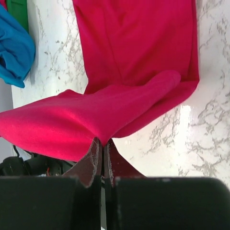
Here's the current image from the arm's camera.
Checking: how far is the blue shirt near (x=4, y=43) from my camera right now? ~19.5in
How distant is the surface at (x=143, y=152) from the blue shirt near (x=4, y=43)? ~18.4in
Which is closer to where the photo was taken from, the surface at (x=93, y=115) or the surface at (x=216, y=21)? the surface at (x=93, y=115)
